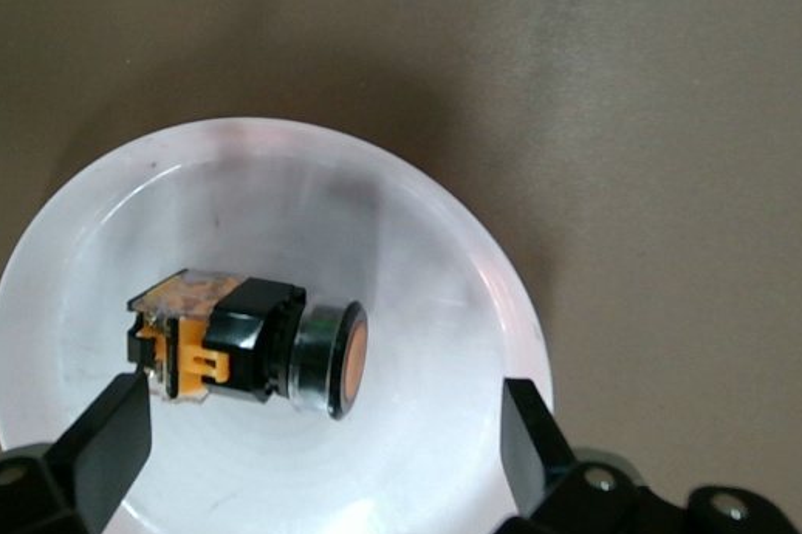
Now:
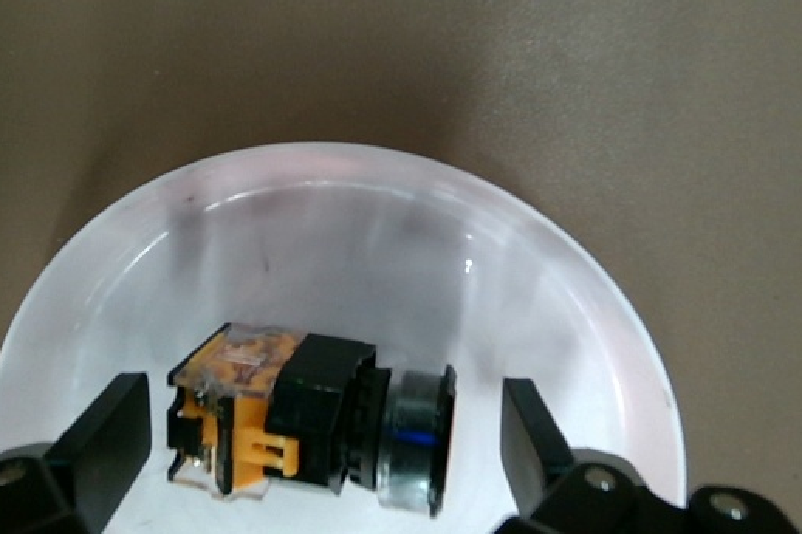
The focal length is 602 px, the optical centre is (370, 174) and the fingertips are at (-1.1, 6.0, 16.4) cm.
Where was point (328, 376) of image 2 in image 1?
[255, 307]
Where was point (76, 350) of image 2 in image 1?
[62, 289]
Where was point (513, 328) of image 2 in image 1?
[418, 276]
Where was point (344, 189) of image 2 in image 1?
[280, 158]
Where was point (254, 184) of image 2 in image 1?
[206, 153]
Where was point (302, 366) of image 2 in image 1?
[237, 299]
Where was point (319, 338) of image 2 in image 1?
[257, 280]
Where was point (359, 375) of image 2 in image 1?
[284, 307]
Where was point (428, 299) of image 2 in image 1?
[349, 251]
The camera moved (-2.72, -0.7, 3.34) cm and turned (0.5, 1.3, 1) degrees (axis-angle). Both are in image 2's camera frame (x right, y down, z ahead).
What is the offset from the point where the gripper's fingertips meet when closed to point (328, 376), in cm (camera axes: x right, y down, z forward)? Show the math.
Match in image 1: (255, 307)
Lens distortion: small
Without the rotation = (255, 307) rotated by (-0.5, -1.3, -1) degrees = (243, 315)
Shift in x = 243 − 328 = -85 px
Pixels from centre = 243 − 370 = -127 px
Depth = (focal length × move right − pixels from centre × move ahead) / shift = (602 × (-2.72) − (-127) × 3.34) / (-85) = (-1637.44 − (-424.18)) / (-85) = -1213.26 / (-85) = 14.3 cm
Right of the camera = (x − centre x) × depth / focal length = (328 − 370) × 14.3 / 602 = -1.0 cm
Down from the camera = (y − centre y) × depth / focal length = (376 − 174) × 14.3 / 602 = 4.8 cm
Offset = (right, down, depth) − fingertips = (-1.0, 4.8, 14.3) − (-1.1, 6.0, 16.4) = (0.1, -1.2, -2.1) cm
Would the fingertips close on that exact spot? maybe
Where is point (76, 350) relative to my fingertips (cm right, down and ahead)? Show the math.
Match in image 1: (62, 289)
Lens distortion: small
Without the rotation = (62, 289) rotated by (-0.5, -1.3, -1) degrees = (46, 301)
Shift in y = 301 − 350 = -49 px
Pixels from centre = 301 − 174 = 127 px
Depth = (focal length × move down − pixels from centre × move ahead) / shift = (602 × (-0.7) − 127 × 3.34) / (-49) = (-421.4 − 424.18) / (-49) = -845.58 / (-49) = 17.3 cm
Right of the camera = (x − centre x) × depth / focal length = (76 − 370) × 17.3 / 602 = -8.4 cm
Down from the camera = (y − centre y) × depth / focal length = (350 − 174) × 17.3 / 602 = 5.1 cm
Offset = (right, down, depth) − fingertips = (-8.4, 5.1, 17.3) − (-1.1, 6.0, 16.4) = (-7.3, -0.9, 0.9) cm
Would the fingertips close on that exact spot? no
